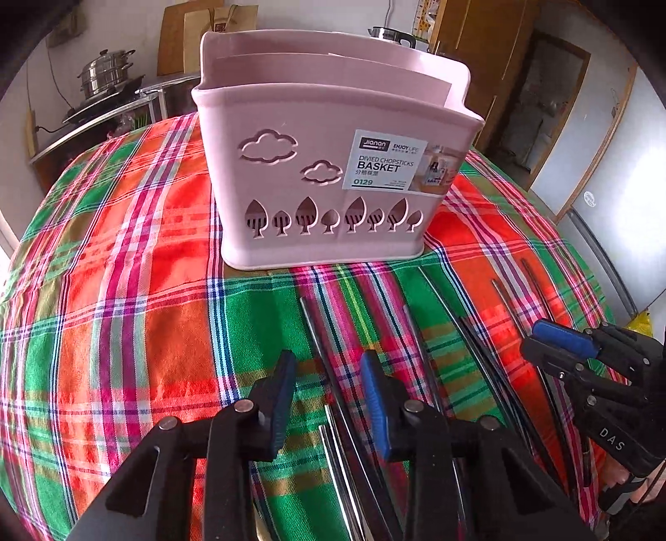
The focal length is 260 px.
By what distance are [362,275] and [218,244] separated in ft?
0.326

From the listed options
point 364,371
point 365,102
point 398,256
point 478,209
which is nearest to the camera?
point 365,102

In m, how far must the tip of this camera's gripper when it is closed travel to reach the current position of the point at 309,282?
0.048

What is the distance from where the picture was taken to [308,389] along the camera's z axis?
0.119m

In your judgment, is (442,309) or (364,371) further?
(442,309)

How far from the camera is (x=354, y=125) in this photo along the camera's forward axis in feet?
0.306

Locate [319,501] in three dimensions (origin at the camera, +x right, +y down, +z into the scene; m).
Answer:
(-0.005, 0.096, 0.088)

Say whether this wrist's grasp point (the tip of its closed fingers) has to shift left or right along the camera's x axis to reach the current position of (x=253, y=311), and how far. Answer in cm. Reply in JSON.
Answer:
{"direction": "left", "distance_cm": 4.2}

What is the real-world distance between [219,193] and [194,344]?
80 mm

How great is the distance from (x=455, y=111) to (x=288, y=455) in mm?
180

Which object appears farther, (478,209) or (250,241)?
(478,209)

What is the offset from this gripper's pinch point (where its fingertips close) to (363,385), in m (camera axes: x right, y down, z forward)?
(0.017, 0.013, -0.008)

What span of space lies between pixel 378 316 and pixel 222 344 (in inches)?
3.49

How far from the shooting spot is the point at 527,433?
11.2 cm

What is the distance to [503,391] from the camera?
12.7 cm

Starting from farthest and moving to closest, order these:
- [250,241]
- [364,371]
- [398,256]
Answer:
[398,256] → [250,241] → [364,371]

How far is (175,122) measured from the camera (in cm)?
28.7

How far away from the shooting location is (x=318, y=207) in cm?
13.3

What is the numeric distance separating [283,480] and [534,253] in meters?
0.299

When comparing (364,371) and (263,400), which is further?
(364,371)

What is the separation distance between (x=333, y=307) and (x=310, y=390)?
0.162 feet

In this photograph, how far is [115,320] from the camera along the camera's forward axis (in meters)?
0.116

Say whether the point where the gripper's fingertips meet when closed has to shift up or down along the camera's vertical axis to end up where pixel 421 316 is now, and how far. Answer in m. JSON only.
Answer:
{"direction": "up", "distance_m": 0.019}

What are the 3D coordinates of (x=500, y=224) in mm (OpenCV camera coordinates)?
(184, -72, 226)

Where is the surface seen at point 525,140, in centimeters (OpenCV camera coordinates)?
(277.9, -213.8, 234.0)

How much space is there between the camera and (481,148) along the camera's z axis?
1375 millimetres

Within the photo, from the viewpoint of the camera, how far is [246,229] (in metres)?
0.135
